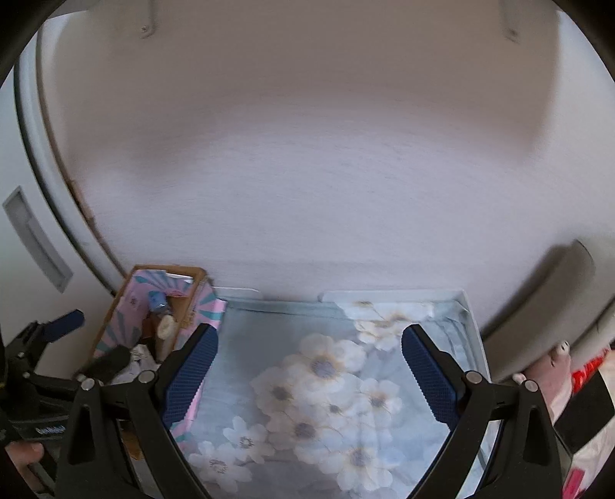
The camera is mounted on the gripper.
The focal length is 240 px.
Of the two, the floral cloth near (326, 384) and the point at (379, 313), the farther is the point at (379, 313).
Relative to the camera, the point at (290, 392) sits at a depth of thirteen inches.
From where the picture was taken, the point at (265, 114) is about nine inches away.
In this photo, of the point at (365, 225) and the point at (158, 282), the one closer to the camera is the point at (365, 225).
